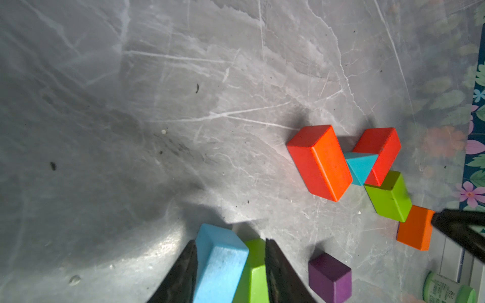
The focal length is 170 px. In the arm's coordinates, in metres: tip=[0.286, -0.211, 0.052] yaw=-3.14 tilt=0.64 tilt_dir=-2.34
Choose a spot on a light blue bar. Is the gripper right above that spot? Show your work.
Light blue bar: pixel (220, 265)
Where the gripper would land: (225, 235)
Offset right in the image ≈ -0.006 m
Offset up in the image ≈ -0.012 m
Image right, in the arm's axes = (cos(yaw), sin(yaw)) = (cos(-3.14), sin(-3.14)) = (-1.000, -0.002)
Image up, in the arm's axes = (-sin(yaw), cos(yaw)) = (0.002, -1.000)
Move = offset right × image right + offset up × image up = -0.006 × (-1.000, -0.002) + (-0.012) × (0.002, -1.000) = (0.006, 0.012) m
Target = tip + move = (0.286, -0.211) + (0.006, 0.012) = (0.292, -0.199) m
Length of the move = √(0.006² + 0.012²) = 0.013 m
Lined up (within 0.02 m)? 0.013 < 0.02, so yes
